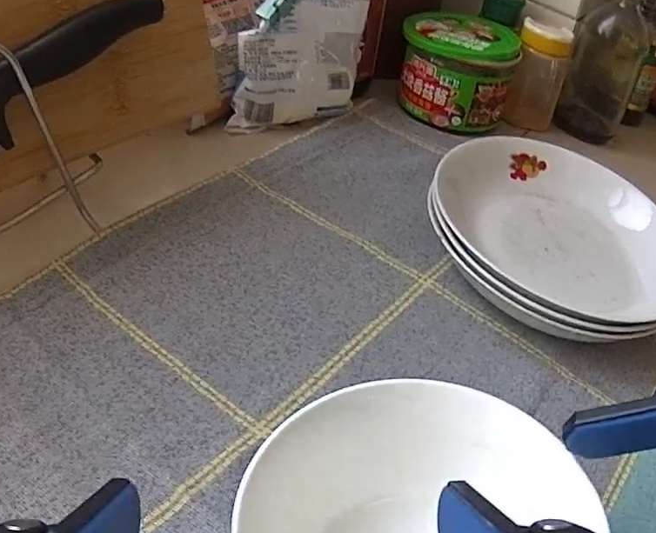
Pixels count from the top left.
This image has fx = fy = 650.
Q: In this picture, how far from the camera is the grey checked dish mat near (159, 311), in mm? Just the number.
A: 345
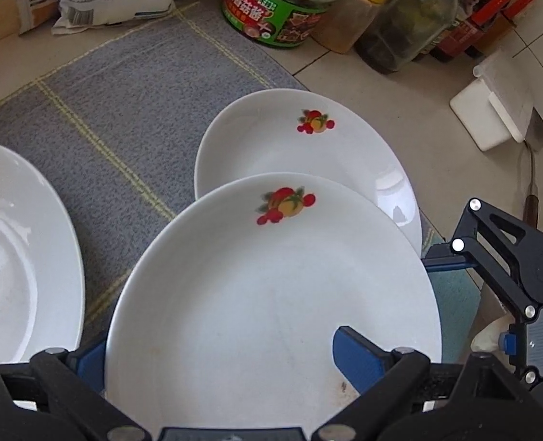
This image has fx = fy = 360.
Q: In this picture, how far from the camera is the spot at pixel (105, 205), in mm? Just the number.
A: 206
